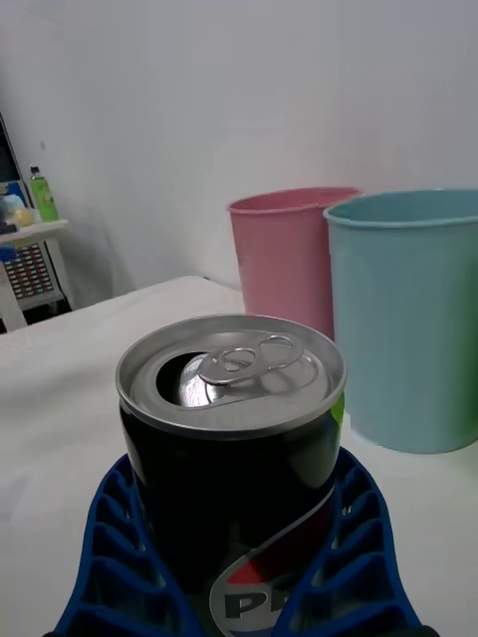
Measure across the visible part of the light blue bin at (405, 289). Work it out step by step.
Actual size ~ 26.4 cm
Opposite edges: (401, 192), (401, 450)
Apparent size = 450 - 192 = 258 px
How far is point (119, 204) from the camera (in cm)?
134.0
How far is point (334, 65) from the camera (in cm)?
47.3
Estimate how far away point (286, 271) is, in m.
0.439
